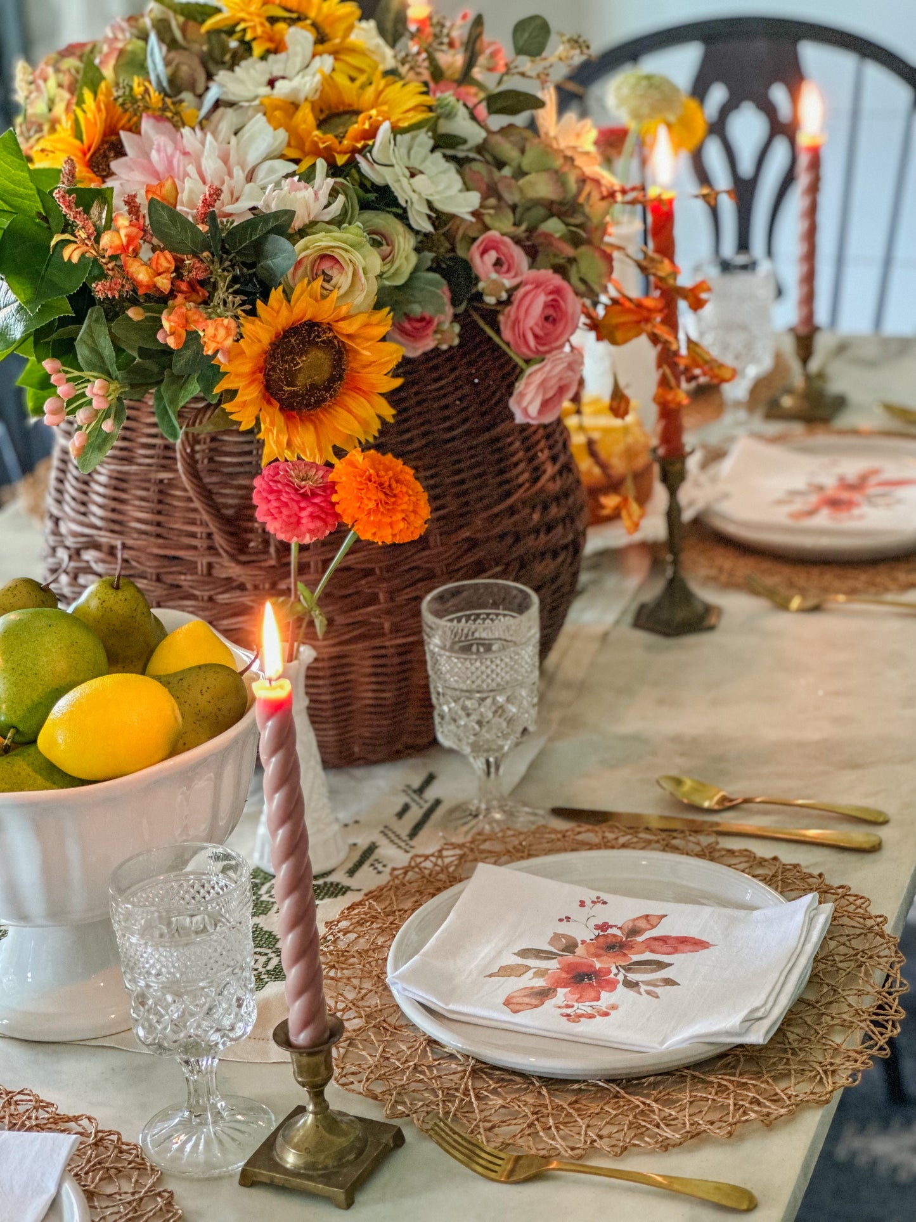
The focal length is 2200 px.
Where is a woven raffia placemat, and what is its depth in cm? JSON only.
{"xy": [611, 1106], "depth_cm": 127.4}
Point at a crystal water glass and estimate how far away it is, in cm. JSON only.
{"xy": [191, 994], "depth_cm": 123.0}
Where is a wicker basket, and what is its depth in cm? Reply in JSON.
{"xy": [375, 585], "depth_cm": 159.5}
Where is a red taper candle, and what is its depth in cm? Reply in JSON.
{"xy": [291, 848], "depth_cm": 116.0}
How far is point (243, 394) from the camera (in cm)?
138.9
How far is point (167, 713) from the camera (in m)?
1.343
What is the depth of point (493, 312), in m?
1.618
